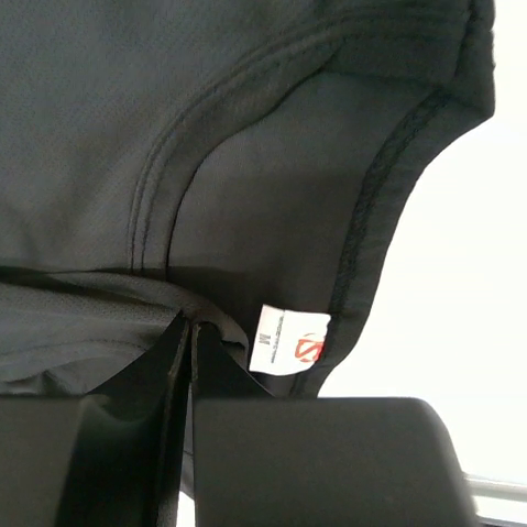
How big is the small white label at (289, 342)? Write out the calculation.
Real span ≈ 2.6 cm
Endpoints: (255, 337), (321, 348)
Span in pixels = √((321 − 255)² + (348 − 337)²) = 67 px
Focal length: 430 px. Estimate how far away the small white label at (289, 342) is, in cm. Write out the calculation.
Distance from the camera = focal length × real span ÷ span in pixels = 430 × 2.6 ÷ 67 = 16.7 cm
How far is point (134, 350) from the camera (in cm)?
17.3
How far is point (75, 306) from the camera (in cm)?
16.3
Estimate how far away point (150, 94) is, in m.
0.124
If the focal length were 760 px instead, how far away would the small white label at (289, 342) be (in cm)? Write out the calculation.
Distance from the camera = focal length × real span ÷ span in pixels = 760 × 2.6 ÷ 67 = 29.5 cm
